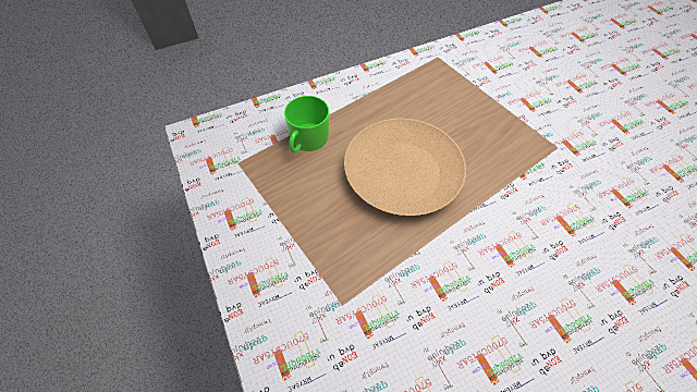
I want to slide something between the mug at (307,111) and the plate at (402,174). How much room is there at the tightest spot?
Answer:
about 5.9 cm
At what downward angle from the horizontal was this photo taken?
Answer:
about 57°
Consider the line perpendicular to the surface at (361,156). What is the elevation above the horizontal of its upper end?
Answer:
about 58°
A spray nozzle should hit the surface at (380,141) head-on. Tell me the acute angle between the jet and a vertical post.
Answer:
about 30°
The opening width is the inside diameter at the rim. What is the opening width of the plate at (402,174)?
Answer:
about 25.6 cm
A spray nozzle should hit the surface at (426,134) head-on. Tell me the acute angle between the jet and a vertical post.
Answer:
about 35°
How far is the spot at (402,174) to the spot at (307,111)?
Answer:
about 27.1 cm
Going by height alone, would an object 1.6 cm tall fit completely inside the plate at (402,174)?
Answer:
yep
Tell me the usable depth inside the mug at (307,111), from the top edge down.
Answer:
about 8.3 cm
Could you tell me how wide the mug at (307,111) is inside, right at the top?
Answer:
about 9.4 cm
